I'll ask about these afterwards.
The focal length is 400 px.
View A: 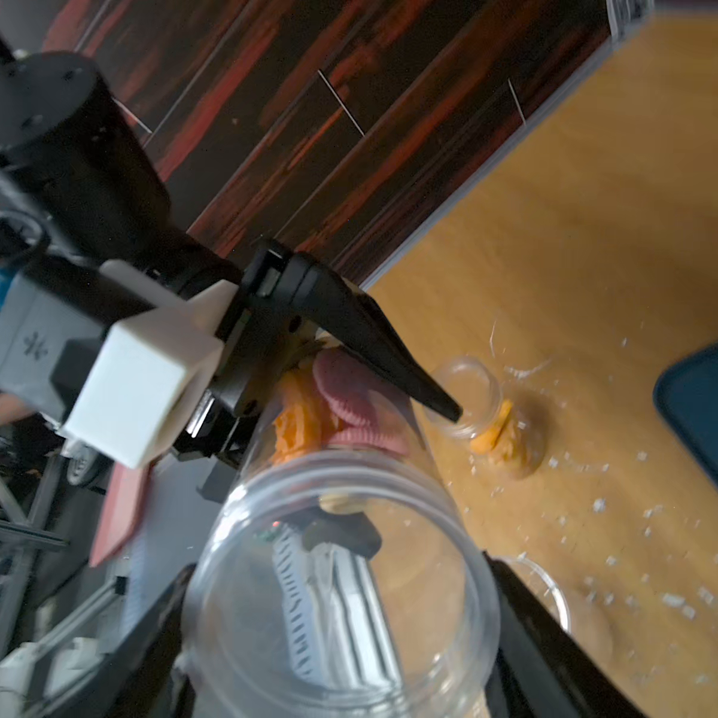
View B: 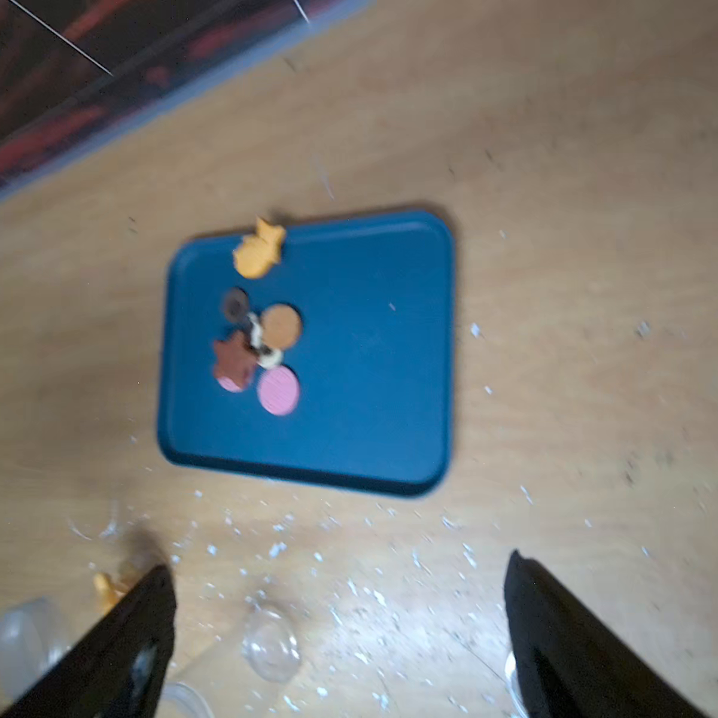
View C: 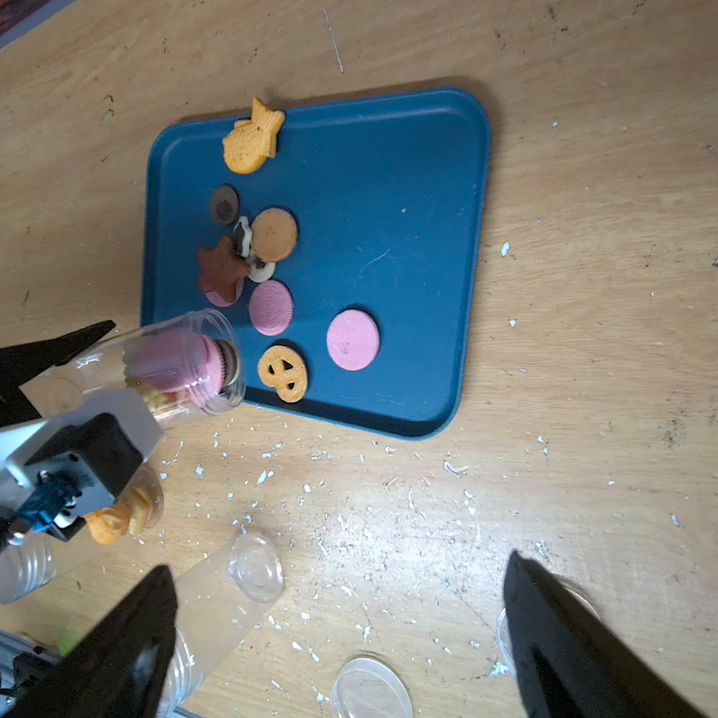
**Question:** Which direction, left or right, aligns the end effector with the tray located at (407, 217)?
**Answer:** right

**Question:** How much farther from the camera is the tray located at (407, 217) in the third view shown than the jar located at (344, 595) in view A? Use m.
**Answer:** 0.201 m

